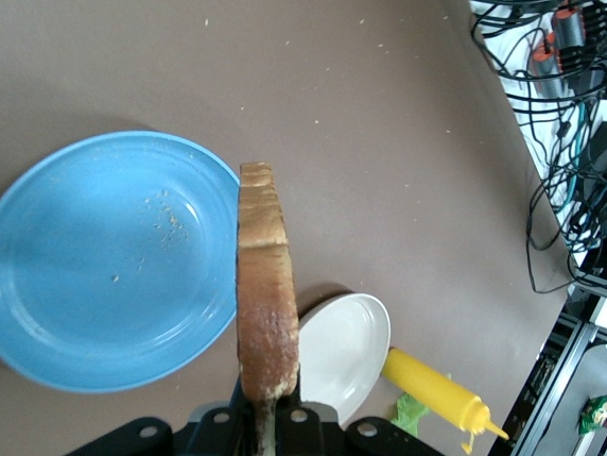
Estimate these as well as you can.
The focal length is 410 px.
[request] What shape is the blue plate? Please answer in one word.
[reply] Round
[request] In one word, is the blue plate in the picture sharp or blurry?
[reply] Sharp
[request] Measured from the camera, is pixel column 162, row 118 farther than the slice at column 266, row 288?
[reply] Yes.
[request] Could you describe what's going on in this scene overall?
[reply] A black gripper holds a slice of bread, seen edge-on, above a brownish table scattered with crumbs. A blue plate with crumbs, a white dish and a yellow squeeze bottle are on the table. Tangled black cables and some equipment are visible along the right side.
[request] In three-dimensional space, how far apart are the slice at column 266, row 288 and pixel column 363, row 50? I need it in centimetres.
[reply] 35.5cm.
[request] Which sits closer to the camera, the plate at column 80, row 279 or pixel column 196, row 361, in this frame?
[reply] The plate at column 80, row 279.
